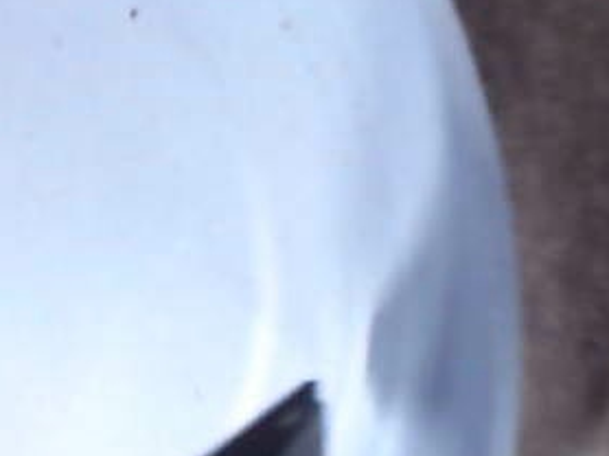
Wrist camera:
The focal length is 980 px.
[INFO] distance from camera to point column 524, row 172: 132 millimetres
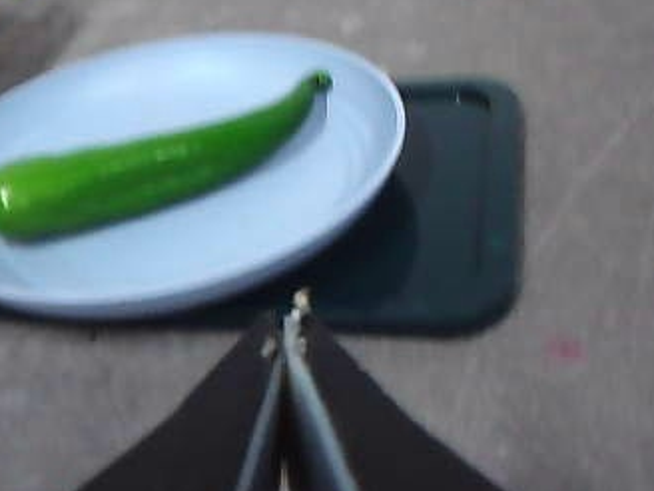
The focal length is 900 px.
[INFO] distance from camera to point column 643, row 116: 388 millimetres
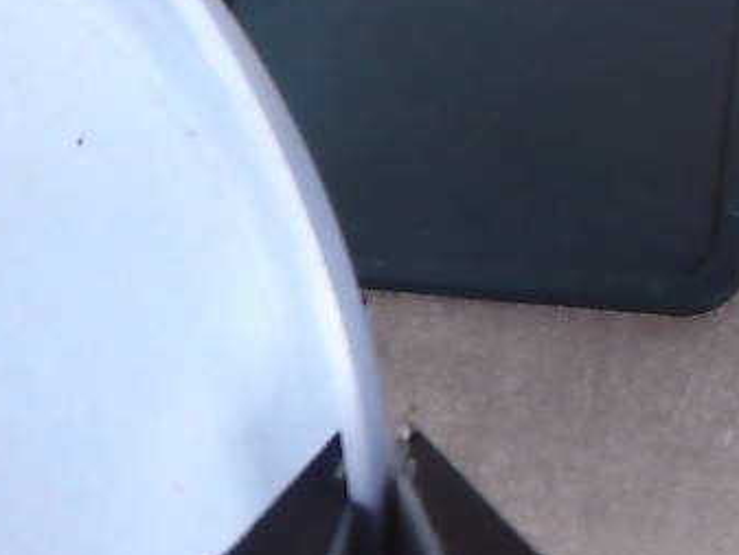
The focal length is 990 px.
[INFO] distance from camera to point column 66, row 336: 172 millimetres
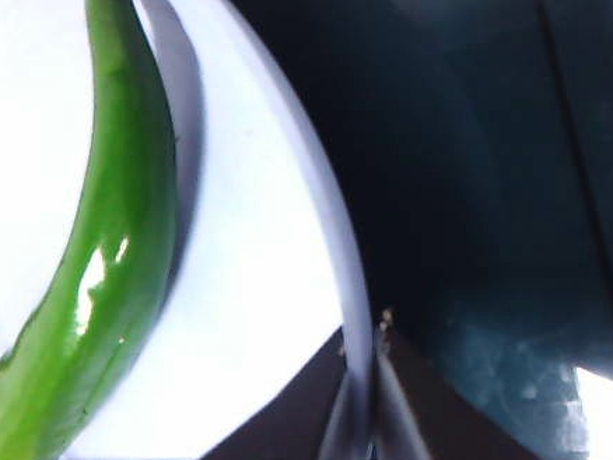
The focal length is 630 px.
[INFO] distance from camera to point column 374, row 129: 148 millimetres
